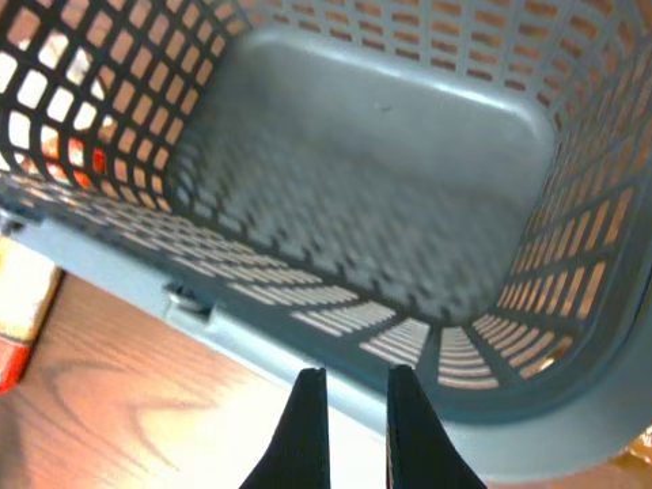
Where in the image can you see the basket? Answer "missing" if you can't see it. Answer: column 382, row 178
